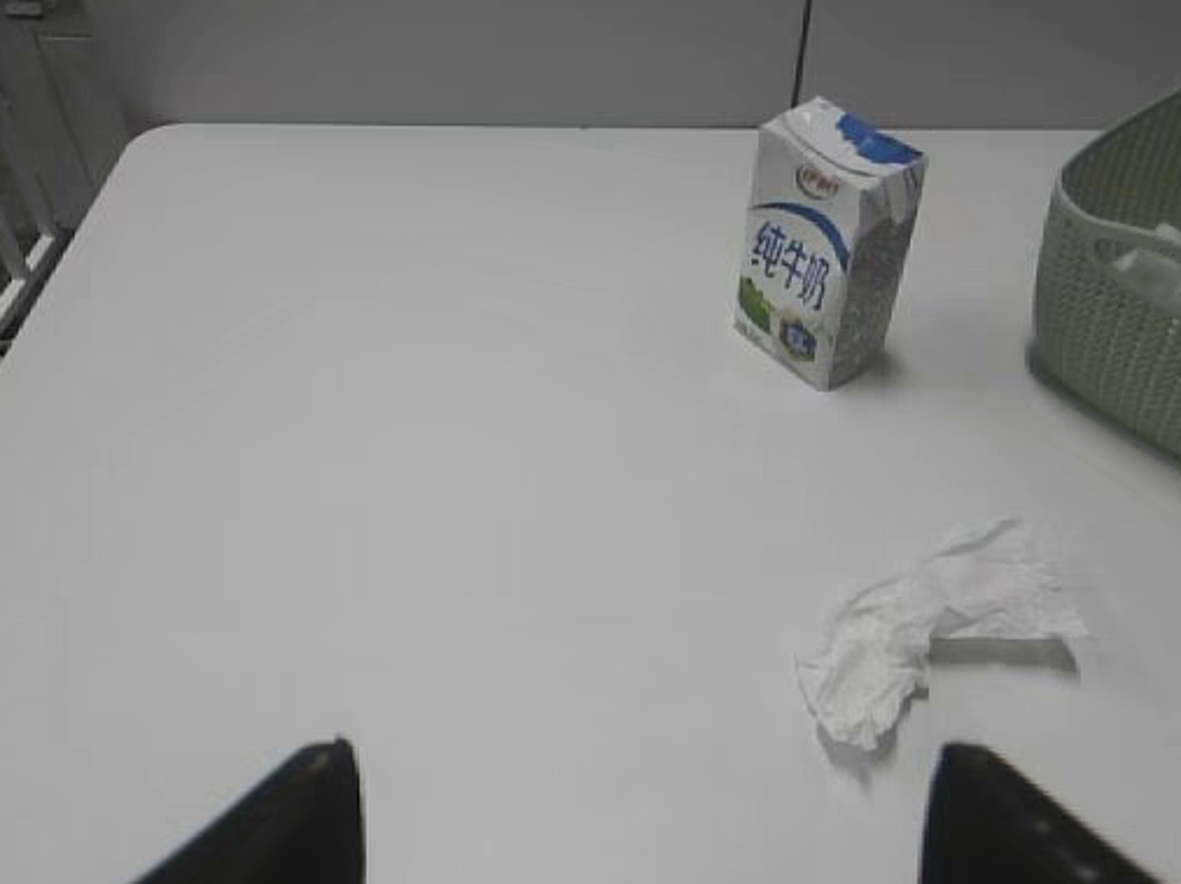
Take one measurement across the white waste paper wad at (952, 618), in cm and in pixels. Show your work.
Real size ≈ 10.8 cm
Opposite edges: (805, 697), (1050, 566)
Size in pixels = √((1050 − 805)² + (697 − 566)²) = 278 px
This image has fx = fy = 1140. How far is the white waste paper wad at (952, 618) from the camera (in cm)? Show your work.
Distance = focal length × real size ÷ size in pixels = 1140 × 10.8 ÷ 278 = 44.3 cm
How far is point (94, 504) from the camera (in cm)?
48.3
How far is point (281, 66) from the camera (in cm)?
67.9
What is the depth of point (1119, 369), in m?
0.489
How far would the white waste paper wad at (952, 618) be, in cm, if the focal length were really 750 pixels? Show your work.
Distance = focal length × real size ÷ size in pixels = 750 × 10.8 ÷ 278 = 29.1 cm
